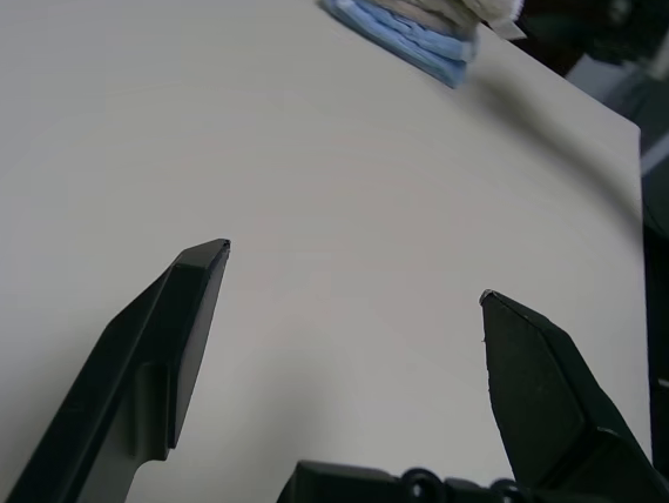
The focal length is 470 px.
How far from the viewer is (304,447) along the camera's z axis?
0.184 meters

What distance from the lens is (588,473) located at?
0.267 feet

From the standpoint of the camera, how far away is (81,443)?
0.060m

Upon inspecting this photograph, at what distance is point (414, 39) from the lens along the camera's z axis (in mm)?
414

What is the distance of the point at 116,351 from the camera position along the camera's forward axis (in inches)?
2.95

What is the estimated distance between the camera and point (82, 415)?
0.209ft

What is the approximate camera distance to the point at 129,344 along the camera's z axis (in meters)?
0.076
